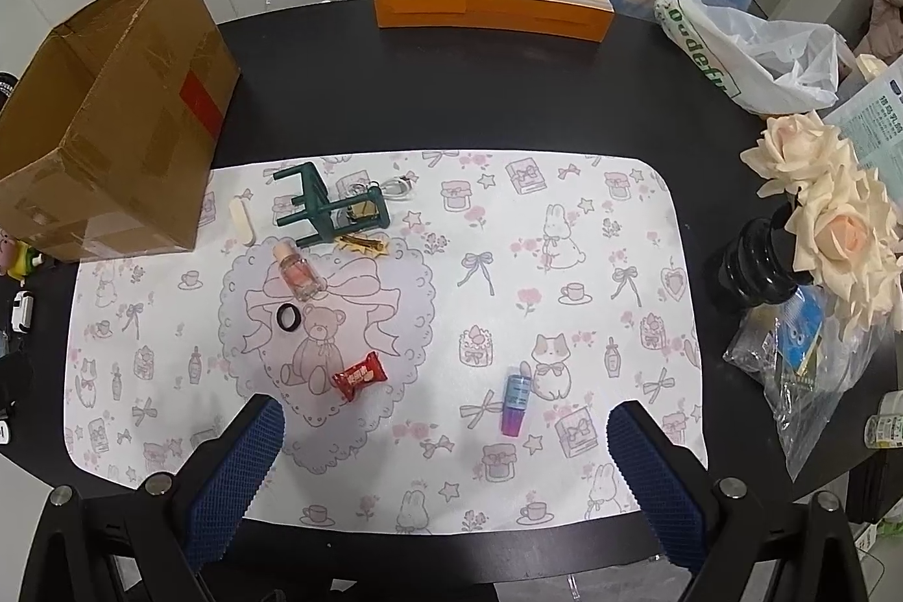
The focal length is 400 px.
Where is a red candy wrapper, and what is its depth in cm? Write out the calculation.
Position in the image: (364, 373)
Endpoints: (339, 389), (380, 364)
Apparent span = √((380 − 339)² + (389 − 364)²) = 48 px
Real span ≈ 4.5 cm
Distance from the camera = focal length × real span / apparent span = 400 × 4.5 / 48 = 37.5 cm
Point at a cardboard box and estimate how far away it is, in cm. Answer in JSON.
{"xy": [119, 197], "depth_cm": 26.4}
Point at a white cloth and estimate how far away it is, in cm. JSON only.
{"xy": [540, 264], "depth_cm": 39.7}
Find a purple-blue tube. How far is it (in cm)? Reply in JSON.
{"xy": [515, 399], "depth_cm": 34.6}
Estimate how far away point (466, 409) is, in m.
0.359
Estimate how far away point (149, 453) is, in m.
0.334
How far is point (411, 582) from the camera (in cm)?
31.2
